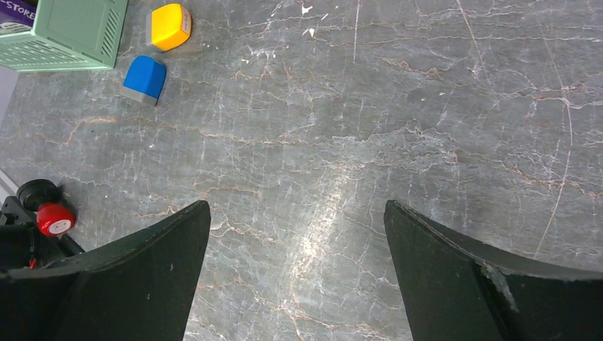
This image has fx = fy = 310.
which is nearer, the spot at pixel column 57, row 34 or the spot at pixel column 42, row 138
spot at pixel column 57, row 34

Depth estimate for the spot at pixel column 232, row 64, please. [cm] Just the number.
32

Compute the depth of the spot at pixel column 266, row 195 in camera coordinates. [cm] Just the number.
28

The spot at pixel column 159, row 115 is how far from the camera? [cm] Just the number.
36

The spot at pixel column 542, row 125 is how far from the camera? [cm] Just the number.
20

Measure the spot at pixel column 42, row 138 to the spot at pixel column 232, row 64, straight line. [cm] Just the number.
36

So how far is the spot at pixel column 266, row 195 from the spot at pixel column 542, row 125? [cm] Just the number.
21

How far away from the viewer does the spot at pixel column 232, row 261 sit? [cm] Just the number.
29

